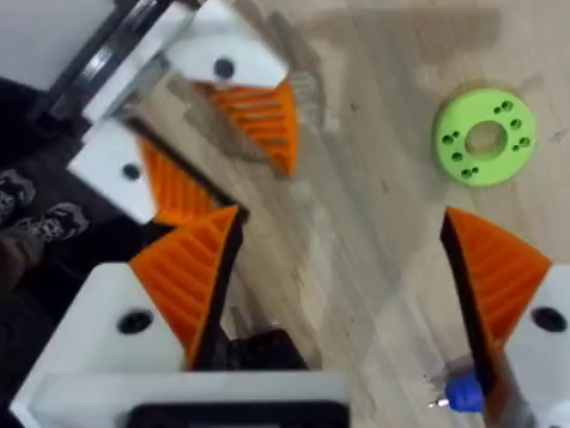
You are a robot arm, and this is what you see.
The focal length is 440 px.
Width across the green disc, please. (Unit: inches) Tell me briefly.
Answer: The estimated width of the green disc is 3.5in.
